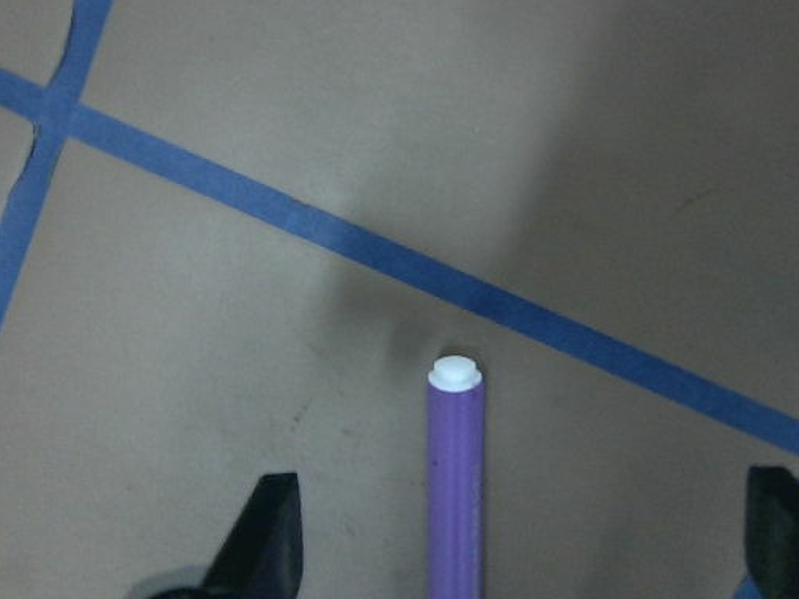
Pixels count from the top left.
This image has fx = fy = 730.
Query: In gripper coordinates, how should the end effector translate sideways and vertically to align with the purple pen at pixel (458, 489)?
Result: 1.4 centimeters left; 2.3 centimeters down
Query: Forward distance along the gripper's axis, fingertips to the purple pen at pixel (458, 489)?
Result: 4.4 centimeters
